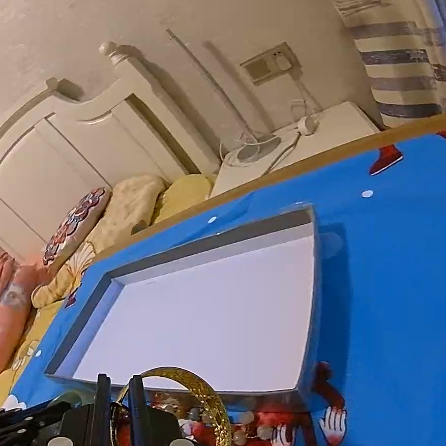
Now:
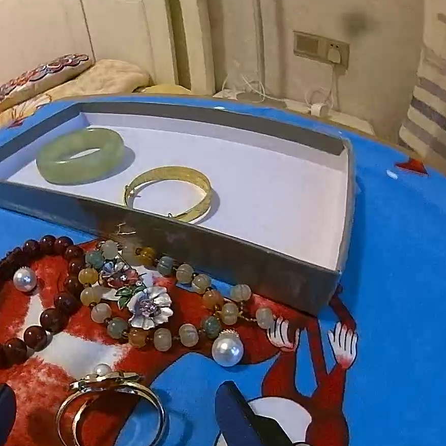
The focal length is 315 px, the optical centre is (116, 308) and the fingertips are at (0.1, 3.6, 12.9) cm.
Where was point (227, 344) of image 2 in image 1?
out of view
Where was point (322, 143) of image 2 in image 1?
[291, 221]
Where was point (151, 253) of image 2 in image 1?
[183, 409]
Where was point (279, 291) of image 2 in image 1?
[276, 404]
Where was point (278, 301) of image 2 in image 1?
[277, 412]
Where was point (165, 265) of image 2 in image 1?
[193, 415]
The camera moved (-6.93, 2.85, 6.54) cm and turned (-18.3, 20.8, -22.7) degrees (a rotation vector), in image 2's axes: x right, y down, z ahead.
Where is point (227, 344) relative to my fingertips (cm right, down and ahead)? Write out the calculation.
Same point in image 1: out of view, so can't triangulate
Depth by eye ≈ 12.4 cm
Right of the camera ≈ 4.6 cm
Down from the camera ≈ 1.5 cm
Offset = (right, down, depth) - fingertips = (4.6, 1.5, 12.4) - (0.1, 3.6, 12.9) = (4.5, -2.1, -0.5) cm
Would the fingertips close on that exact spot? no
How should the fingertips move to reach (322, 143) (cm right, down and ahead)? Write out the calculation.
Same point in image 1: (291, 221)
Lens distortion: too large to triangulate
Depth by eye ≈ 19.2 cm
Right of the camera ≈ 17.1 cm
Down from the camera ≈ -13.6 cm
Offset = (right, down, depth) - fingertips = (17.1, -13.6, 19.2) - (0.1, 3.6, 12.9) = (17.0, -17.2, 6.3) cm
Would the fingertips close on that exact spot? no
